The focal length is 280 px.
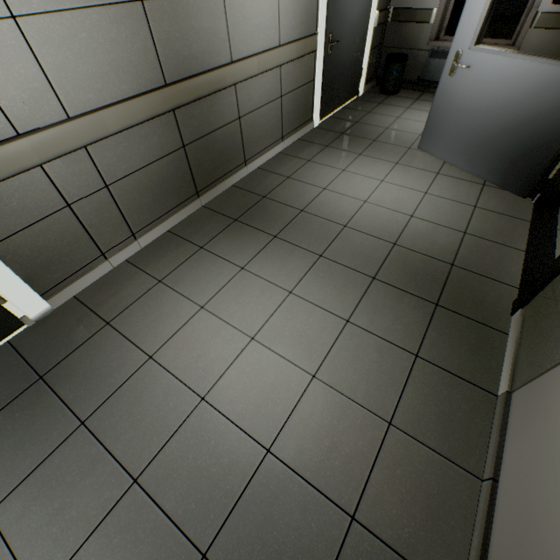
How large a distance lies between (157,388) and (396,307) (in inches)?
69.9

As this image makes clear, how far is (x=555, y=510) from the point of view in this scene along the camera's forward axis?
958 mm

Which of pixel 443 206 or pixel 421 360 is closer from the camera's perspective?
pixel 421 360

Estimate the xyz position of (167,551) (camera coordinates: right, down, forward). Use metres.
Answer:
(-0.52, 1.25, 1.29)

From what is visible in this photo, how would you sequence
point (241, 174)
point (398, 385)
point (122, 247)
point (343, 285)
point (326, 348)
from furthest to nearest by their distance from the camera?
1. point (241, 174)
2. point (122, 247)
3. point (343, 285)
4. point (326, 348)
5. point (398, 385)

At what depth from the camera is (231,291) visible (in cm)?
229

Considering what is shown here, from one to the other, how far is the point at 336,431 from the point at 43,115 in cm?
258

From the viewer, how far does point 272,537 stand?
131cm

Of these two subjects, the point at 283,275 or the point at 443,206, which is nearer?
the point at 283,275

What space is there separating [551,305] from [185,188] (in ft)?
9.87

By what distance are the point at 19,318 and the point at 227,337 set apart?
5.08ft

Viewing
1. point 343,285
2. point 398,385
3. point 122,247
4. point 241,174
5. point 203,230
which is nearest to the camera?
point 398,385

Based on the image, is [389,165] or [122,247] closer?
[122,247]

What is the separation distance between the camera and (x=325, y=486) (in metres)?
1.43

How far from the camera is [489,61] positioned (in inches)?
108

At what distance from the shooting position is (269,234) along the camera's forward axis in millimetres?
2742

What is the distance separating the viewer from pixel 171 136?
2.49 meters

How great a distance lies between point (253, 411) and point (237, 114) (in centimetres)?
292

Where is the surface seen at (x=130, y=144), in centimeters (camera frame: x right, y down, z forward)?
(-118, -107, 222)

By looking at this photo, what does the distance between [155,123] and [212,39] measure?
3.00 feet

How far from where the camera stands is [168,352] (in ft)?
6.40

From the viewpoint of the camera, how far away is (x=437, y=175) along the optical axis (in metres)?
3.36

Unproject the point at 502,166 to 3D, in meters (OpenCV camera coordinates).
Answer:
(2.38, -1.21, 2.99)
